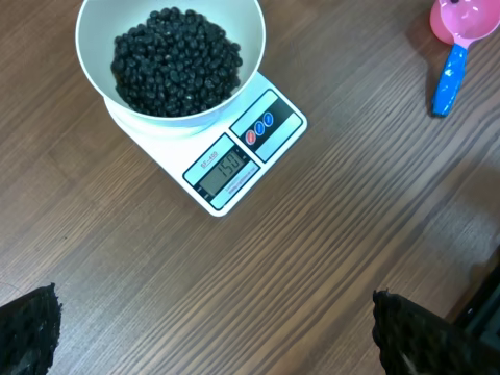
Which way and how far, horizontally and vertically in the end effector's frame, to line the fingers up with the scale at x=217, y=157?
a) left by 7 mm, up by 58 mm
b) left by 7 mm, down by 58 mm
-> b) left by 7 mm, down by 58 mm
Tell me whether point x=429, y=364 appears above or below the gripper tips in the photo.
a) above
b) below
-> b) below
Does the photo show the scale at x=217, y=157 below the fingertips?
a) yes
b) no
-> b) no
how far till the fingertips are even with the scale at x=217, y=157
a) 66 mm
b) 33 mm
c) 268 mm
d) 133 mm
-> c) 268 mm
